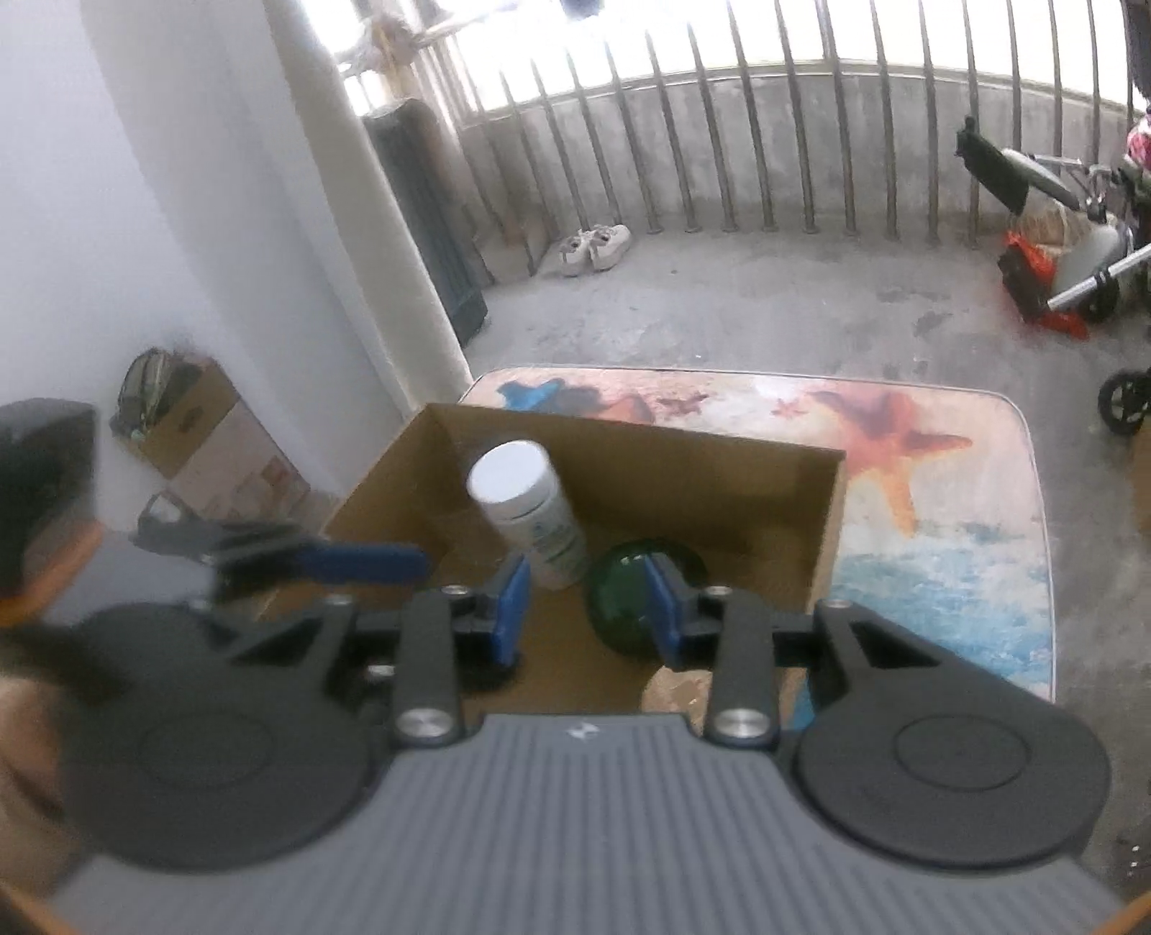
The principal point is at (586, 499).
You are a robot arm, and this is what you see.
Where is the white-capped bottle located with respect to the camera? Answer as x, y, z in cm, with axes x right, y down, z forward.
(-4.4, 2.4, 33.2)

